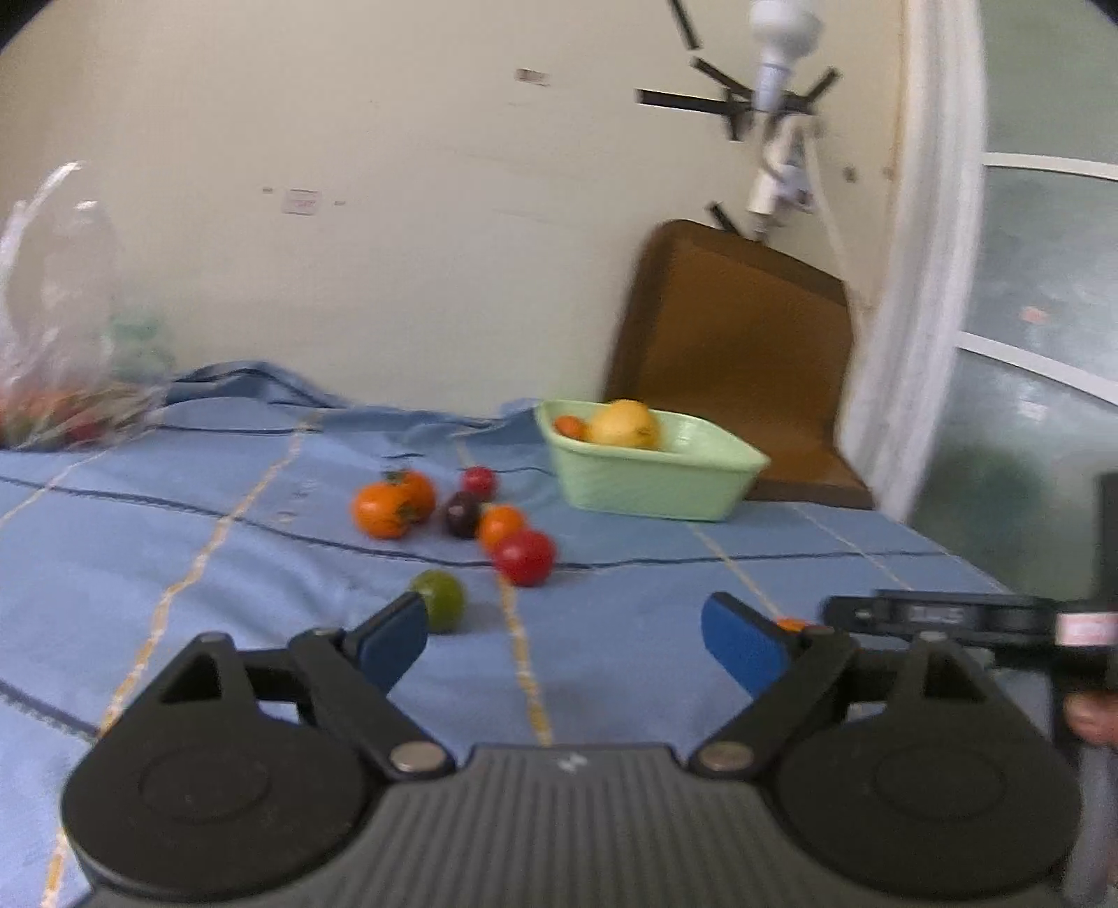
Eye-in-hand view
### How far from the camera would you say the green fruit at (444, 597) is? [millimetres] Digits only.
205

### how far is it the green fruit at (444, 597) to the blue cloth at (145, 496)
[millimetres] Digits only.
210

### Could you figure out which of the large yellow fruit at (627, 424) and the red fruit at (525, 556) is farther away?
large yellow fruit

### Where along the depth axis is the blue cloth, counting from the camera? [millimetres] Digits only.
235

